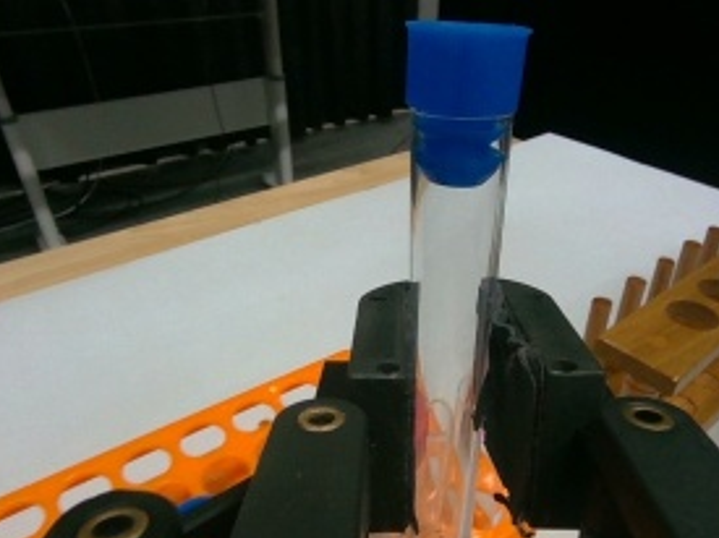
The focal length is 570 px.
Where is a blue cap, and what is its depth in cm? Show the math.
Position in the image: (464, 74)
Endpoints: (409, 67), (522, 72)
Apparent span = sqrt((522 - 409)^2 + (72 - 67)^2) = 113 px
Actual span ≈ 1.3 cm
Distance from the camera = focal length * actual span / apparent span = 570 * 1.3 / 113 = 6.6 cm
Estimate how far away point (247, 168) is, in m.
2.19
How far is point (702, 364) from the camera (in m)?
0.22
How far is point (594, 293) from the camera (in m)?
0.41
